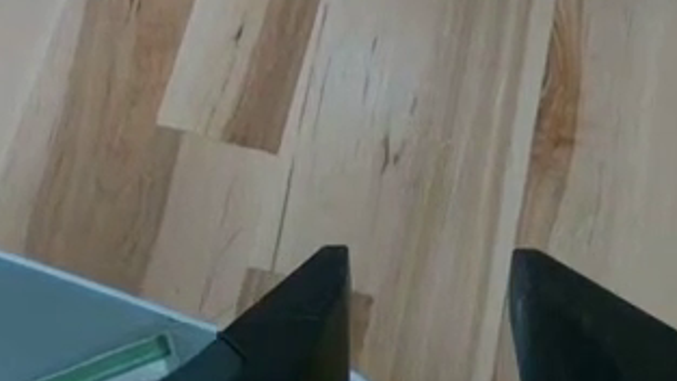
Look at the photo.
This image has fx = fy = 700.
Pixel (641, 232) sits 25 centimetres from the camera.
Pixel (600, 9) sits 27 centimetres from the camera.
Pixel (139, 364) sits 23 centimetres from the camera.
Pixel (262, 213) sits 24 centimetres from the camera.
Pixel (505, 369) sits 24 centimetres from the camera.
